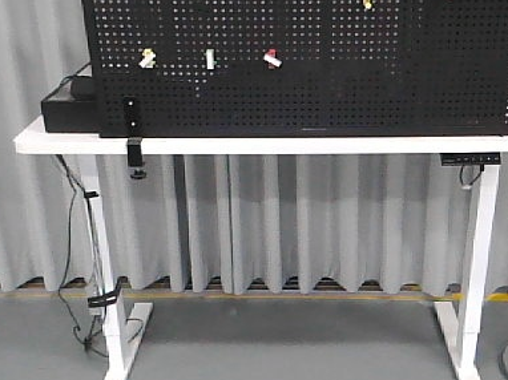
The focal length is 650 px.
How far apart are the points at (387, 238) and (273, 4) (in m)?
1.14
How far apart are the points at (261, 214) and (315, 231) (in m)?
0.20
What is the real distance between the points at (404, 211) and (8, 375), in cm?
138.7
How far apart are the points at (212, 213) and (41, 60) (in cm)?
75.3
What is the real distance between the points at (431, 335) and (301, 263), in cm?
51.6
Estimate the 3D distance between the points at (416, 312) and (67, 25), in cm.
149.9
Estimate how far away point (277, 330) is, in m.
2.27
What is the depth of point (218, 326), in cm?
222.4
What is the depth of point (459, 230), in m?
2.34
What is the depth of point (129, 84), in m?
1.39
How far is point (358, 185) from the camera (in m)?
2.20
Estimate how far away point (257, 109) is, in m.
1.40
